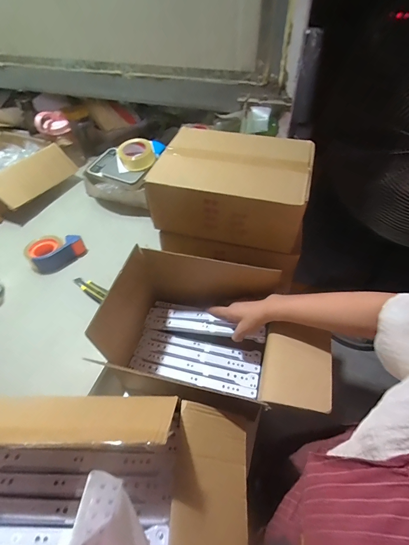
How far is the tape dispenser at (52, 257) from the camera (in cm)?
83.2
